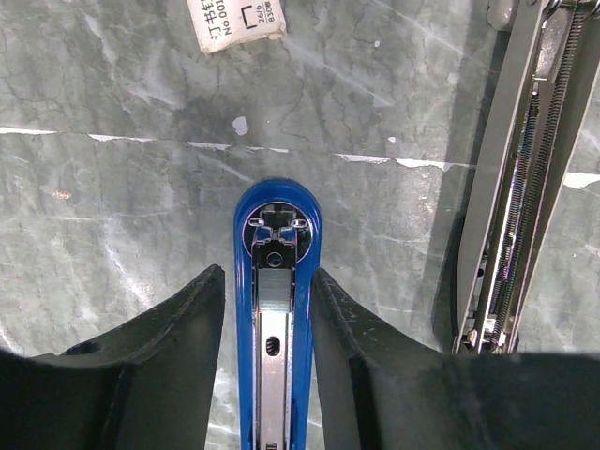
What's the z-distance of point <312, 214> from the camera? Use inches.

about 6.4 inches

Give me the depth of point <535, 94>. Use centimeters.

about 13.9 centimeters

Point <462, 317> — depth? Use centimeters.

about 16.1 centimeters

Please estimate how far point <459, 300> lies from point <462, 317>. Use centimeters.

about 0.7 centimeters

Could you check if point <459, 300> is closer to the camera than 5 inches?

no

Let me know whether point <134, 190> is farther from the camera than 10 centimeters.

yes

